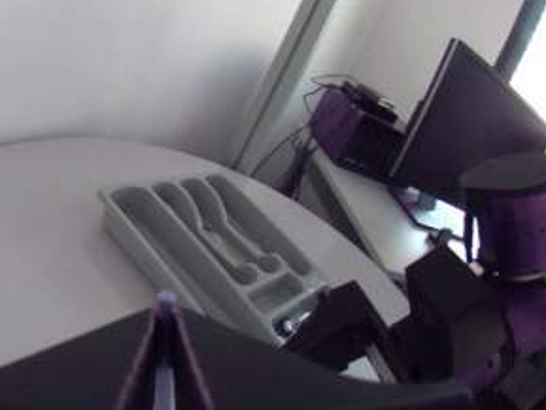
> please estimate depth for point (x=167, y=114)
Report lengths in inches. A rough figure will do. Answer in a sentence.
Measured from the camera, point (x=167, y=114) is 41 inches away.
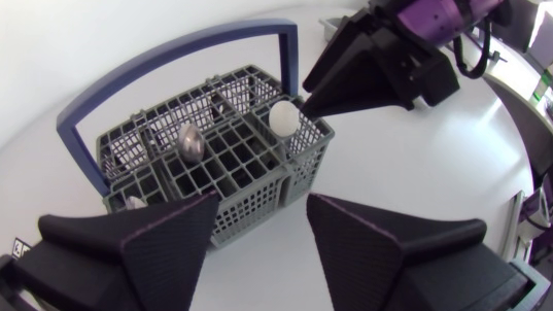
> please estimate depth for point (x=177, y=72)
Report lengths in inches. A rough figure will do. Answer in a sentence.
Measured from the camera, point (x=177, y=72) is 18 inches away.
